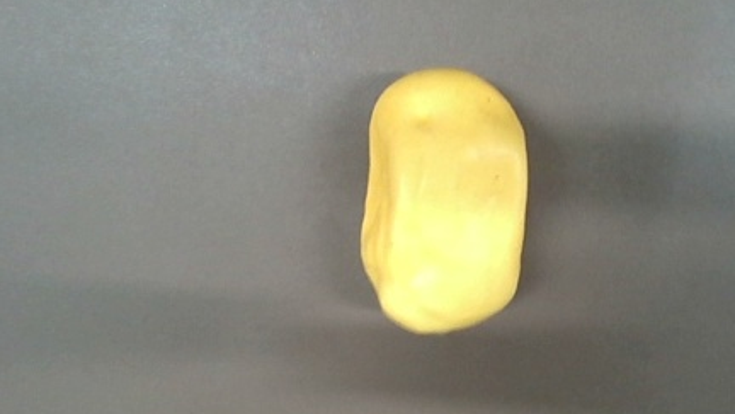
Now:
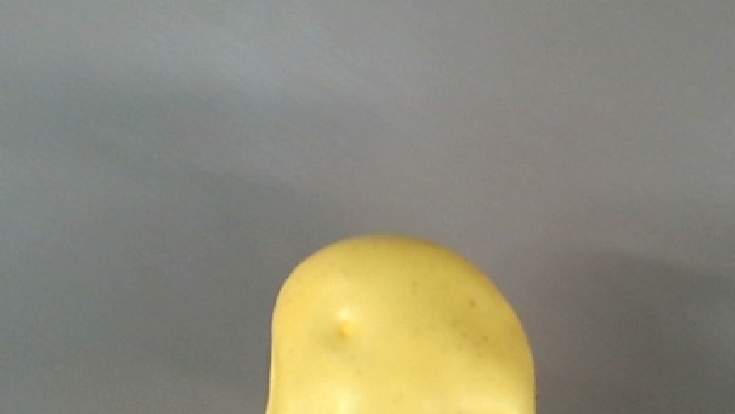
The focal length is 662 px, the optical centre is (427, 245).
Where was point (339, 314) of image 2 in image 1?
moved
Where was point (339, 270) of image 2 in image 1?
moved
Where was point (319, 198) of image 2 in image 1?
[718, 155]
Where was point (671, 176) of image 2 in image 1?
out of view
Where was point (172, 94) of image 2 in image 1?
[533, 53]
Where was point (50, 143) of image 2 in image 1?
[361, 130]
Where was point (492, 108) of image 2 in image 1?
out of view
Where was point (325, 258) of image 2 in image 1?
moved
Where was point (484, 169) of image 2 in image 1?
out of view
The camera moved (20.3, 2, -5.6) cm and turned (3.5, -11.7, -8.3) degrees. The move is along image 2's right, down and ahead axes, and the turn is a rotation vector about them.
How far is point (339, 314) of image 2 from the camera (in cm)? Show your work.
Match in image 1: it moved, so can't triangulate
Estimated depth ~ 12.5 cm
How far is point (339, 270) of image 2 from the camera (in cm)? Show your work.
Match in image 1: it moved, so can't triangulate
Estimated depth ~ 12.8 cm
